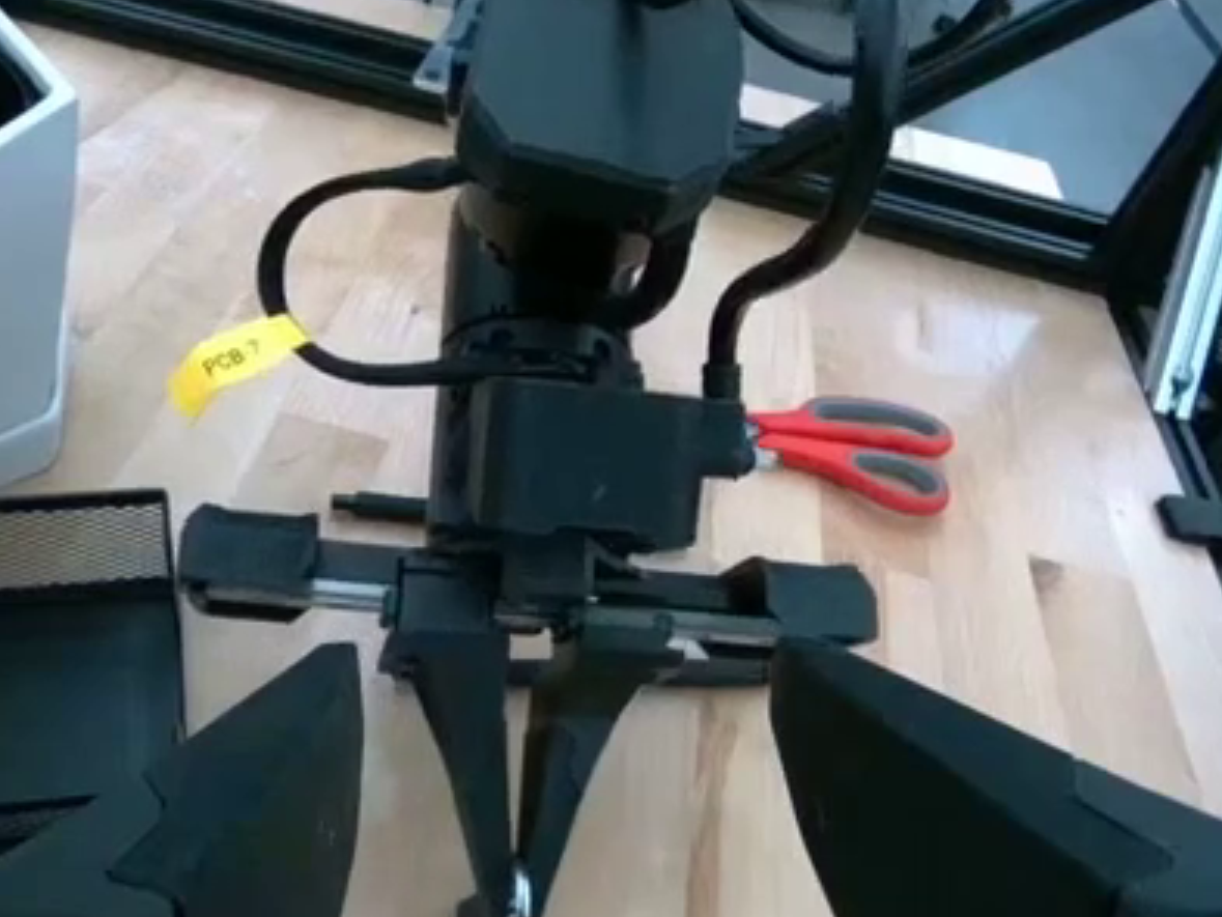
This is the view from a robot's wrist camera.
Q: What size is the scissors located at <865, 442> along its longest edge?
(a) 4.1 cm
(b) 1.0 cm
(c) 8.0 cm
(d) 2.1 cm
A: (c)
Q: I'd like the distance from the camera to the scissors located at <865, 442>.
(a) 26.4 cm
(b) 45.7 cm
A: (b)
